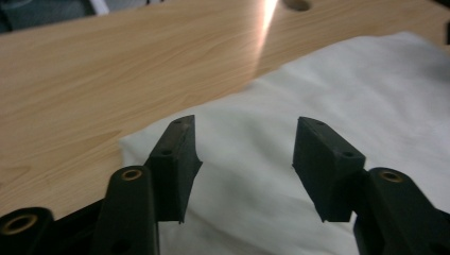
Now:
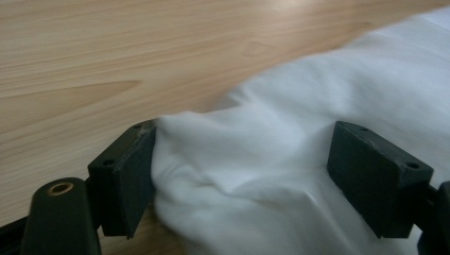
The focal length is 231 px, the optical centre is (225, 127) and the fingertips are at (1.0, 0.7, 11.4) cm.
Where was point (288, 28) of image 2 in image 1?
[212, 82]
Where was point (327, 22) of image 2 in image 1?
[240, 73]
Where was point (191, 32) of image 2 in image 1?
[150, 96]
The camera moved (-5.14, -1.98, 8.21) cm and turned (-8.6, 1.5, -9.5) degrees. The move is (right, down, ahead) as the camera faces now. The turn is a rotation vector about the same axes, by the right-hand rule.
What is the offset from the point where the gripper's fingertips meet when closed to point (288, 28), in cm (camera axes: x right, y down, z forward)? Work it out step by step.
Match in image 1: (212, 82)
Lens distortion: small
Corrected for the turn = (212, 82) rotated by (8.6, -1.5, 9.5) degrees = (216, 43)
Shift in x = 216 − 288 = -72 px
Pixels from centre = 216 − 225 = -9 px
Depth = (focal length × move right − pixels from centre × move ahead) ÷ shift = (231 × (-5.14) − (-9) × 8.21) ÷ (-72) = (-1187.34 − (-73.89)) ÷ (-72) = -1113.45 ÷ (-72) = 15.5 cm
Right of the camera = (x − centre x) × depth ÷ focal length = (288 − 225) × 15.5 ÷ 231 = 4.2 cm
Down from the camera = (y − centre y) × depth ÷ focal length = (28 − 127) × 15.5 ÷ 231 = -6.6 cm
Offset = (right, down, depth) − fingertips = (4.2, -6.6, 15.5) − (1.0, 0.7, 11.4) = (3.2, -7.3, 4.1) cm
Between the fingers? no
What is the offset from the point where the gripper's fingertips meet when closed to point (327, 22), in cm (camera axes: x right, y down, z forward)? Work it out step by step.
Match in image 1: (240, 73)
Lens distortion: small
Corrected for the turn = (240, 73) rotated by (8.6, -1.5, 9.5) degrees = (247, 38)
Shift in x = 247 − 327 = -80 px
Pixels from centre = 247 − 225 = 22 px
Depth = (focal length × move right − pixels from centre × move ahead) ÷ shift = (231 × (-5.14) − 22 × 8.21) ÷ (-80) = (-1187.34 − 180.62) ÷ (-80) = -1367.96 ÷ (-80) = 17.1 cm
Right of the camera = (x − centre x) × depth ÷ focal length = (327 − 225) × 17.1 ÷ 231 = 7.6 cm
Down from the camera = (y − centre y) × depth ÷ focal length = (22 − 127) × 17.1 ÷ 231 = -7.8 cm
Offset = (right, down, depth) − fingertips = (7.6, -7.8, 17.1) − (1.0, 0.7, 11.4) = (6.6, -8.5, 5.7) cm
Between the fingers? no
